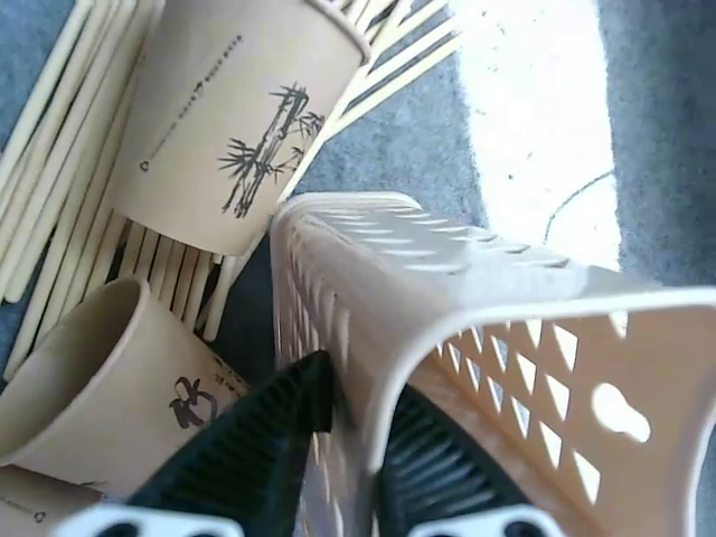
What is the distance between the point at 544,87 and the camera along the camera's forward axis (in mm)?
284

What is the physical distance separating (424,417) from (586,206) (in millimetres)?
243

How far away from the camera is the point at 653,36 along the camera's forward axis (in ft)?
1.007

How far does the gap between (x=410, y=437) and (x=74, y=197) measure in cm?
18.3

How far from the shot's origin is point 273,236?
0.232 metres

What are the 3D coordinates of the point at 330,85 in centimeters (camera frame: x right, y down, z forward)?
(-1.4, -6.0, 16.5)

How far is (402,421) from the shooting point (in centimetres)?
10.1

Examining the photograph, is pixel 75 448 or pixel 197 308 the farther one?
pixel 197 308

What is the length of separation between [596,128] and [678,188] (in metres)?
0.077

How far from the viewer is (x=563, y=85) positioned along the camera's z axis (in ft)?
0.947

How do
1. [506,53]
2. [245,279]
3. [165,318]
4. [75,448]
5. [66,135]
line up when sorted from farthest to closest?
[506,53], [245,279], [66,135], [165,318], [75,448]

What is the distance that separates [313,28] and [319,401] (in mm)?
111

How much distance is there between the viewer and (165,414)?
175 mm

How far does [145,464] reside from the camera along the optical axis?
173mm

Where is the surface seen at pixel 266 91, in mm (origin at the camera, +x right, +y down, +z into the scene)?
(-33, -56, 158)

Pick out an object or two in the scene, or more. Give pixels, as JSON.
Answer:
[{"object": "tan plastic basket", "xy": [481, 337]}]

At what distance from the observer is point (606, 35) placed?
0.968 feet

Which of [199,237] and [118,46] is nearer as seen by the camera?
[199,237]
